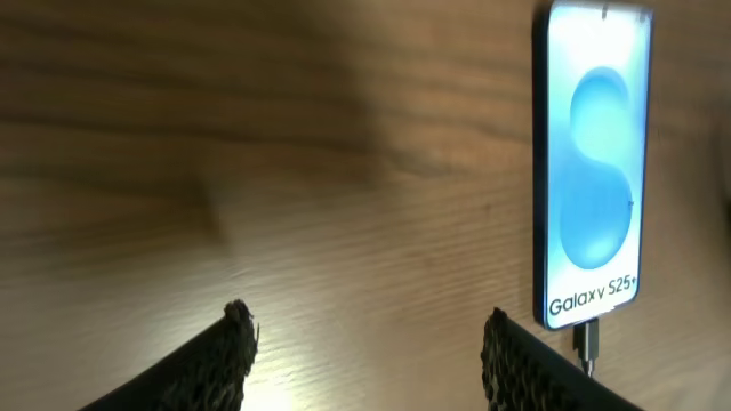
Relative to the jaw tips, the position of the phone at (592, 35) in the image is higher.
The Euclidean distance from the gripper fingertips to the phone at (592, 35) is 0.19 metres.
